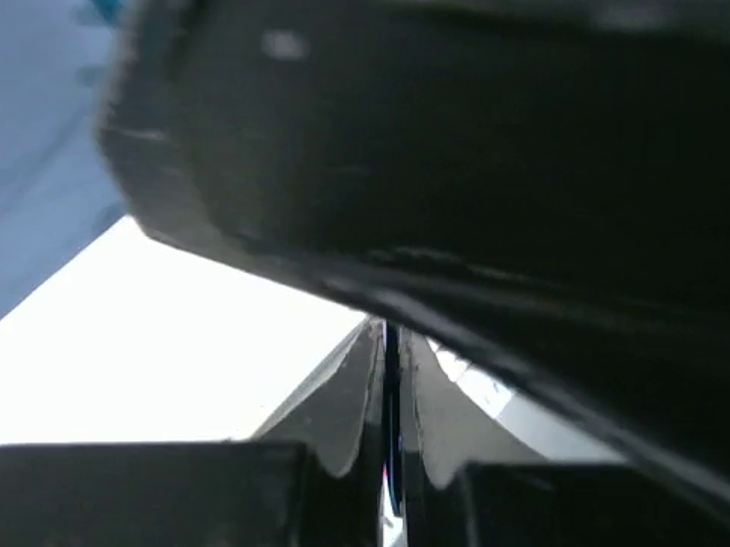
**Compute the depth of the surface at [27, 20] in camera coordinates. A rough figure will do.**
It's roughly 0.23 m from the lens.

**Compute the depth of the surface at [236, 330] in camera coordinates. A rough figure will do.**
It's roughly 0.31 m from the lens.

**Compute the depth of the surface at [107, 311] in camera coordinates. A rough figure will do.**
It's roughly 0.27 m from the lens.

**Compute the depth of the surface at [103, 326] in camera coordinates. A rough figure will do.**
It's roughly 0.27 m from the lens.

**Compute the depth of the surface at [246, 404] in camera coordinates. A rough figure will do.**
It's roughly 0.32 m from the lens.

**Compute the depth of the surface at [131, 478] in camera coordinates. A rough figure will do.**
It's roughly 0.03 m from the lens.

